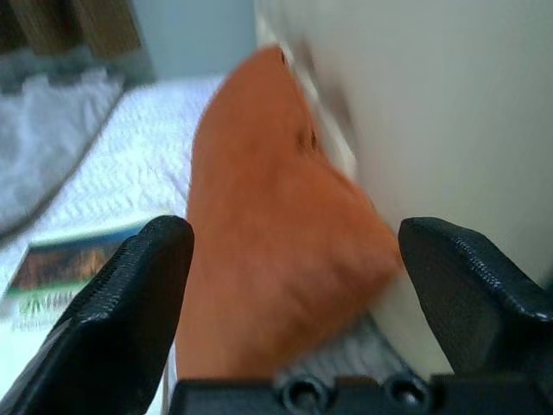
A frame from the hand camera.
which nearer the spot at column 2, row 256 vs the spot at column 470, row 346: the spot at column 470, row 346
